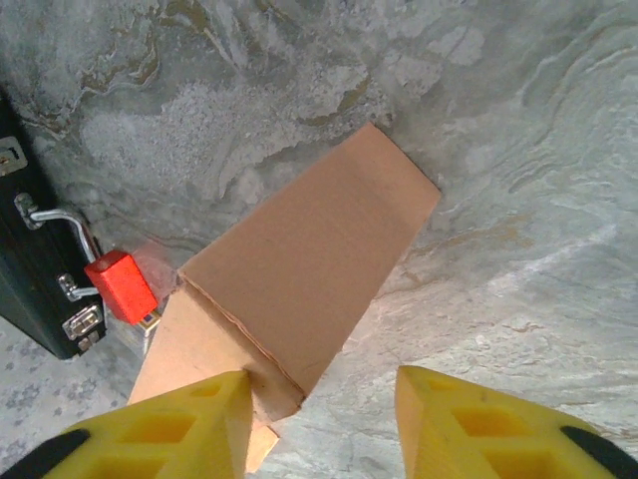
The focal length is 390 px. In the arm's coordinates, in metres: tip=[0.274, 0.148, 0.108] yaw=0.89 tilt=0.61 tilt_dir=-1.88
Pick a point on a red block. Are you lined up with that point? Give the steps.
Red block: at (120, 284)
Spot straight below the gripper: (324, 387)
Offset right in the image ≈ -0.251 m
Offset up in the image ≈ -0.144 m (measured parallel to the ground, though from here the point appears above the landing spot)
Image right, in the arm's axes = (cos(yaw), sin(yaw)) = (cos(0.89), sin(0.89)) = (0.629, 0.777)
Image up, in the arm's axes = (-sin(yaw), cos(yaw)) = (-0.777, 0.629)
Move = offset right · image right + offset up · image up = -0.251 · (0.629, 0.777) + (-0.144) · (-0.777, 0.629) = (-0.046, -0.286) m
Goal = tip + move = (0.274, 0.148) + (-0.046, -0.286) = (0.228, -0.138) m
Length of the move = √((-0.046)² + (-0.286)²) = 0.290 m
Lined up (within 0.02 m)? 0.290 ≥ 0.02, so no
